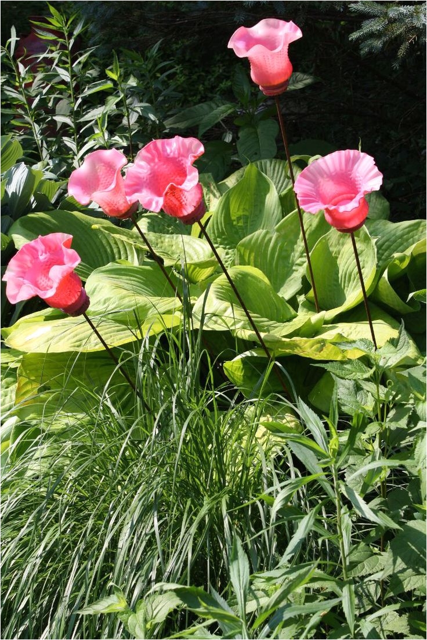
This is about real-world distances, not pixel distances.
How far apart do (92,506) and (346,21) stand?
2514 mm

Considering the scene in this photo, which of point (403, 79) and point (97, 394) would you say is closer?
point (97, 394)

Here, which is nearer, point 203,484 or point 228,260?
point 203,484

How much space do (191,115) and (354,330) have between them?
1659 mm

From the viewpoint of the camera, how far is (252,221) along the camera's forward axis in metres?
2.35

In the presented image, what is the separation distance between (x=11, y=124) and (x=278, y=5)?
1831 millimetres

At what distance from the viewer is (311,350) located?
1.67 m

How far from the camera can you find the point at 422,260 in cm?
208

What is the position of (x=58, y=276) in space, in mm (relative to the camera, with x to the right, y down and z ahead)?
(-345, -97, 1453)

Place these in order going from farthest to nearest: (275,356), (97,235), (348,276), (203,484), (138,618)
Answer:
(97,235)
(348,276)
(275,356)
(203,484)
(138,618)

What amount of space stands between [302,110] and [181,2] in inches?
34.4

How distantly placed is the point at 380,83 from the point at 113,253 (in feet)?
6.52

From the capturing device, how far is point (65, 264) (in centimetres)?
150

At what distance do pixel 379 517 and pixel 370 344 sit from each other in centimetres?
33

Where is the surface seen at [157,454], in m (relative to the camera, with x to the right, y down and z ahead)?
(-0.12, 0.30, 1.44)

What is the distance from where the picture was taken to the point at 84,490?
1.48 metres

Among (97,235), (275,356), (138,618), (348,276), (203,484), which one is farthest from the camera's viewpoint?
(97,235)

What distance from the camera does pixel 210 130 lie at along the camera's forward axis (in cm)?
362

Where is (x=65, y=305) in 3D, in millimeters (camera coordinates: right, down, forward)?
(-345, -35, 1521)

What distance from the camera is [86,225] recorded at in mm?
2453

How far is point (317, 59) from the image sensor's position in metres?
3.38

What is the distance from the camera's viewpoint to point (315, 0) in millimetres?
2650

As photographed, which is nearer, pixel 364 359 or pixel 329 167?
pixel 329 167
